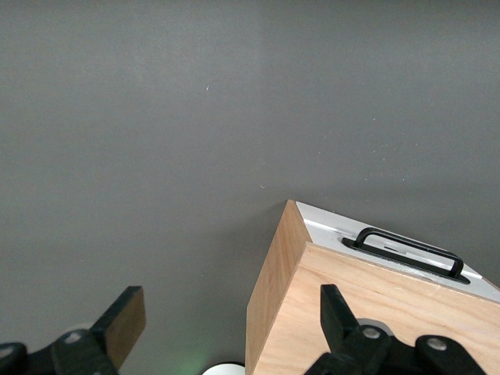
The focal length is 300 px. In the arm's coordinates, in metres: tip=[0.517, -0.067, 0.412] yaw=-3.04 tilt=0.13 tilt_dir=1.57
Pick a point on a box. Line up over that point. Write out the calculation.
Box: at (305, 312)
Going straight down, the gripper lands at: (249, 175)
Gap right in the picture ≈ 0.076 m
Gap up in the picture ≈ -0.153 m
Picture right, in the arm's axes = (cos(yaw), sin(yaw)) = (cos(-3.04), sin(-3.04)) = (-0.995, -0.101)
Picture up, in the arm's axes = (-sin(yaw), cos(yaw)) = (0.101, -0.995)
Move = gap right × picture right + gap up × picture up = 0.076 × (-0.995, -0.101) + (-0.153) × (0.101, -0.995) = (-0.091, 0.145) m
New position = tip + move = (0.517, -0.067) + (-0.091, 0.145) = (0.426, 0.078) m
Length of the move = √((-0.091)² + 0.145²) = 0.171 m
Lined up before the move (within 0.02 m)? 0.171 ≥ 0.02, so no
